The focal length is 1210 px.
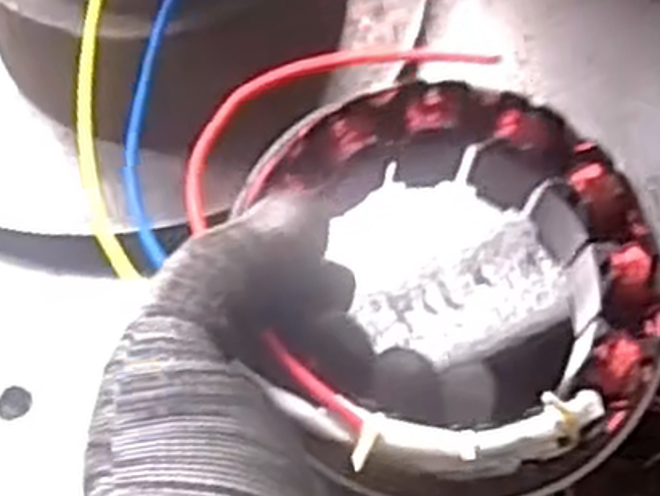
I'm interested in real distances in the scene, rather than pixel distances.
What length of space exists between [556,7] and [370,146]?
0.798 feet

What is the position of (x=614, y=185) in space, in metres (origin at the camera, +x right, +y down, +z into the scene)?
(0.076, -0.017, 0.324)

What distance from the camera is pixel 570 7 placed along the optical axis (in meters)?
0.539

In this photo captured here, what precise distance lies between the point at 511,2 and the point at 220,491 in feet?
1.146

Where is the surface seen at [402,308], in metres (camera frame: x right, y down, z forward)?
(0.028, 0.024, 0.473)

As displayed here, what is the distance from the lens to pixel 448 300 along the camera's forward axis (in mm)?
473

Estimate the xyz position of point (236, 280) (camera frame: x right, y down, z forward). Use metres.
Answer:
(-0.021, 0.008, 0.280)

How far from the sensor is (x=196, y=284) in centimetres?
27.5

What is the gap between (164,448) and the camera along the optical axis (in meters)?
0.253

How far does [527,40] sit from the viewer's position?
52.9 cm

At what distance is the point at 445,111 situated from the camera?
0.333 meters

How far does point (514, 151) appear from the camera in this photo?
0.331 meters

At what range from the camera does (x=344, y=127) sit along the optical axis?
1.083 feet

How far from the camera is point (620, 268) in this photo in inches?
12.41

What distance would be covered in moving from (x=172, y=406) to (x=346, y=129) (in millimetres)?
106
